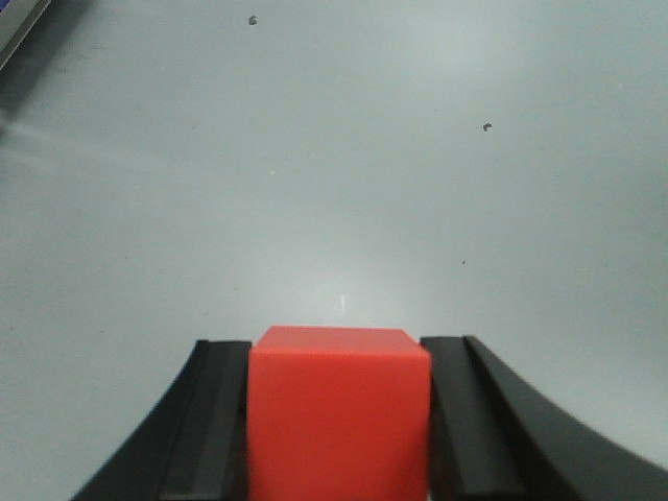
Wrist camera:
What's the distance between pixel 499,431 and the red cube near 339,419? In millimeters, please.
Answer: 26 mm
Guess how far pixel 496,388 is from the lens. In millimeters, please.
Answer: 85 mm
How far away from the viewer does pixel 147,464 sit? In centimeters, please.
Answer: 7.1 cm
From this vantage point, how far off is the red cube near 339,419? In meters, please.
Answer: 0.089 m
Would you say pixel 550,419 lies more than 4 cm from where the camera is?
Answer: Yes
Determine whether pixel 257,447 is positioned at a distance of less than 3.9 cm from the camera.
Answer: No
